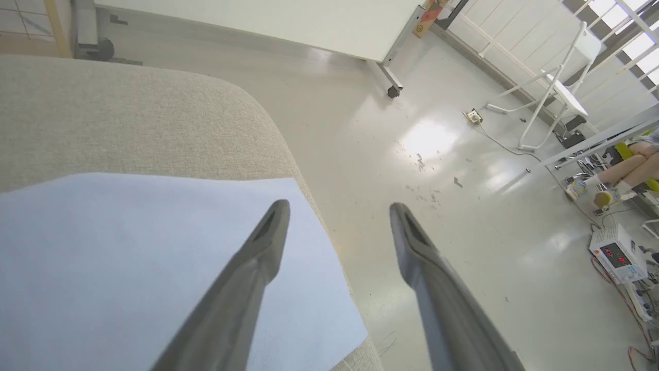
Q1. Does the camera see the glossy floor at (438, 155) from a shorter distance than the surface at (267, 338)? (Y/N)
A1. N.

